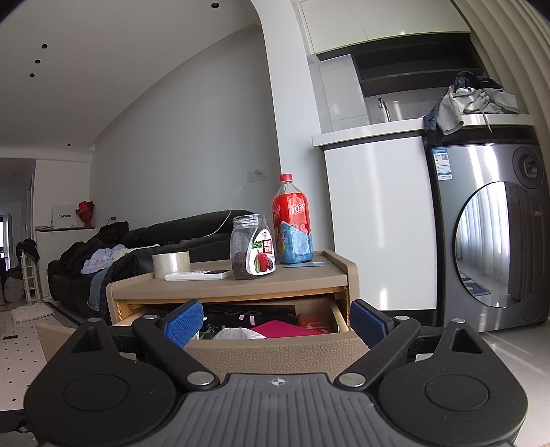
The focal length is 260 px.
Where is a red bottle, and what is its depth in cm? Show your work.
Position in the image: (291, 211)
Opposite edges: (273, 220), (309, 216)
Size in the image = √((309 - 273)² + (220 - 216)²) = 36 px
True size ≈ 8.4 cm
Depth = focal length · true size / size in the image = 260 · 8.4 / 36 = 60.7 cm
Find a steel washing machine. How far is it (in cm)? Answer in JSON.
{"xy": [493, 204], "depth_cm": 73.2}
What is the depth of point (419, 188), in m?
0.927
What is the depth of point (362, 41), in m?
1.174
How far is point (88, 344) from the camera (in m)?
0.070
